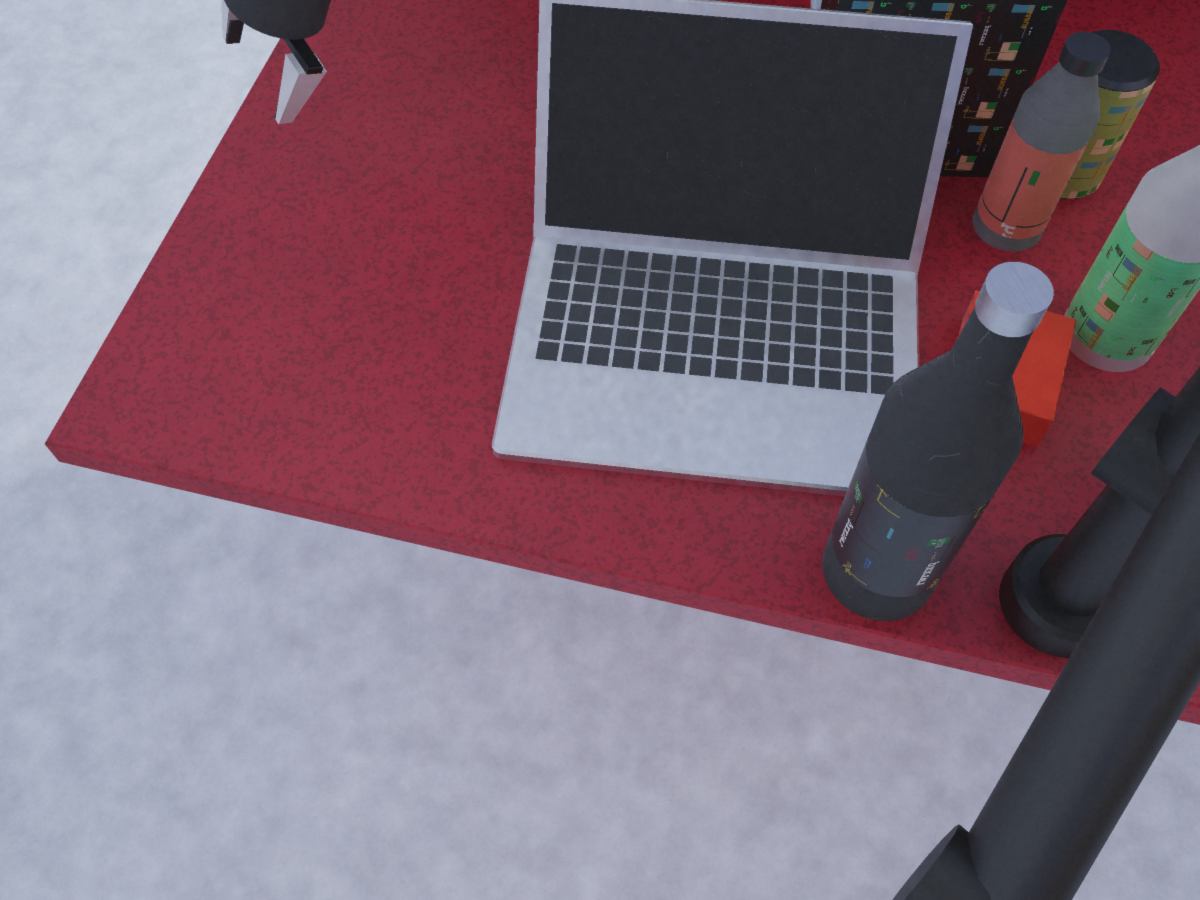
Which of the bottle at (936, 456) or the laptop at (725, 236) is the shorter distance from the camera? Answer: the bottle
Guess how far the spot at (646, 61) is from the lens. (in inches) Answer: 32.4 in
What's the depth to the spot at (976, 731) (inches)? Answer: 62.4 in
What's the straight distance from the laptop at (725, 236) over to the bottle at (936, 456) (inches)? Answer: 14.0 in
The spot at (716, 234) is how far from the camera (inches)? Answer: 34.9 in
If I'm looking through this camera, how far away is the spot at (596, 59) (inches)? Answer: 32.5 in
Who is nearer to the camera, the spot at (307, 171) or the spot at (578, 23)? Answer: the spot at (578, 23)
